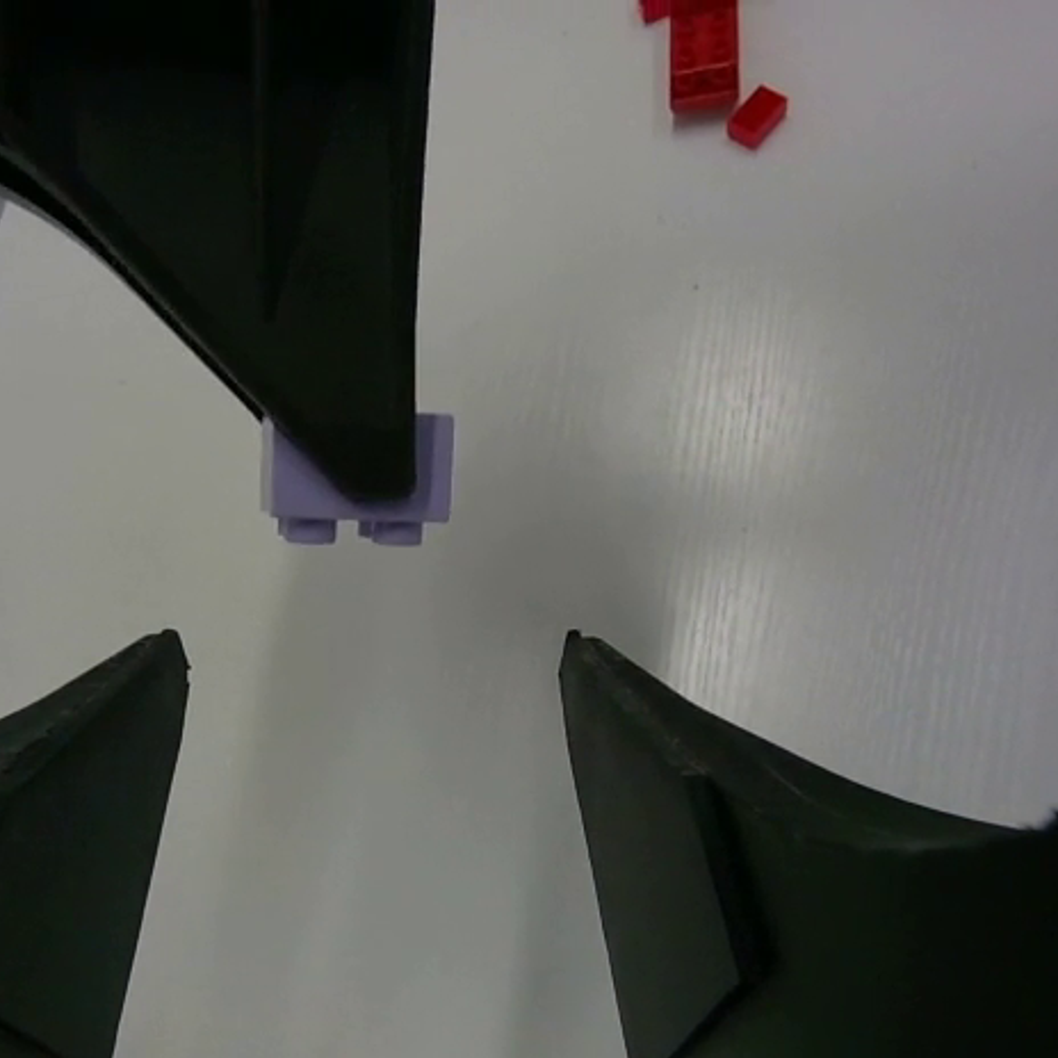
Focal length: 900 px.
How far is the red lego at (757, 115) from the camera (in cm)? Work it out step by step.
Physical size ≈ 2.8 cm
Edge pixels: (736, 140), (777, 94)
Size in the image = sqrt((777 - 736)^2 + (140 - 94)^2) = 62 px
Distance = focal length * physical size / size in the image = 900 * 2.8 / 62 = 40.6 cm
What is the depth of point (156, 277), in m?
0.135
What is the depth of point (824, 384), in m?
0.382
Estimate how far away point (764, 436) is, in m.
0.385
